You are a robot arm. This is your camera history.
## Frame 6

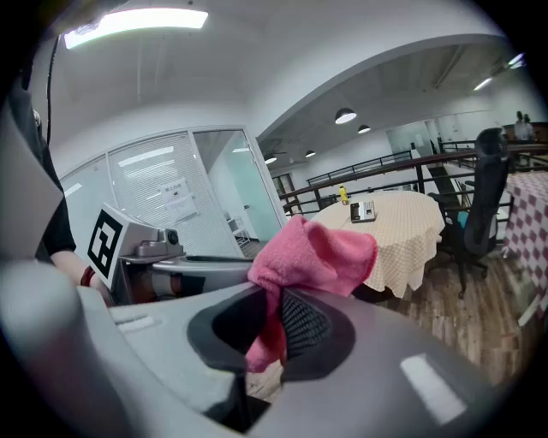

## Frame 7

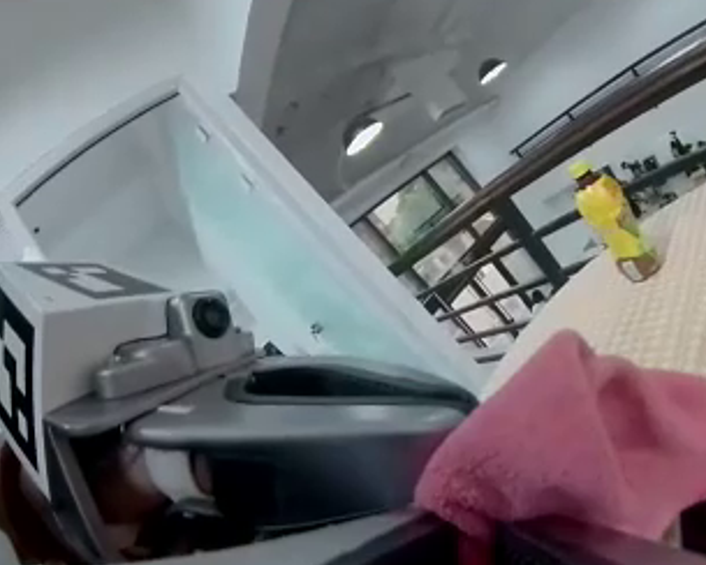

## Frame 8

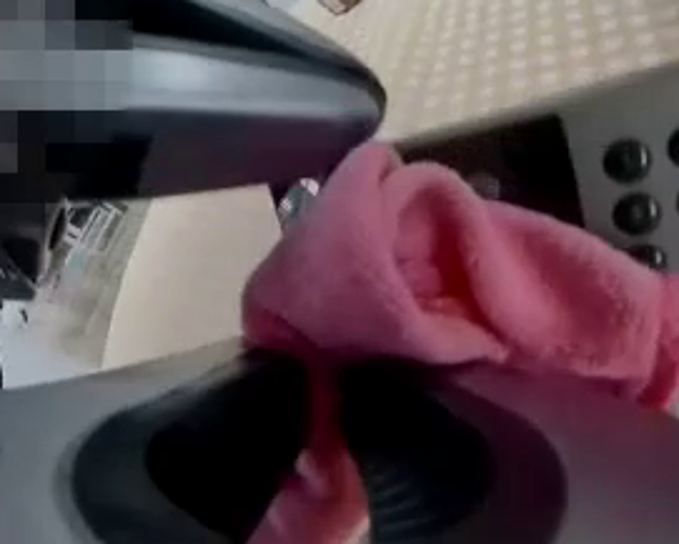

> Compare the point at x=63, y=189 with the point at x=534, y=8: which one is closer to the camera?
point at x=63, y=189
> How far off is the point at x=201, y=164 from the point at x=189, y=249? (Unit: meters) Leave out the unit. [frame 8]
0.35
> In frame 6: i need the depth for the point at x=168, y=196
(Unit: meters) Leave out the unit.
1.29
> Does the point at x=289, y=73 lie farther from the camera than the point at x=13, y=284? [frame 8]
No.
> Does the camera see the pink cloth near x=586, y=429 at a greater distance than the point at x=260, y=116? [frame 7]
No.
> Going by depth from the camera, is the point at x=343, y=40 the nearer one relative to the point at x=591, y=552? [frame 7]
No.
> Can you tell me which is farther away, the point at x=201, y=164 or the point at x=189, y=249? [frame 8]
point at x=189, y=249
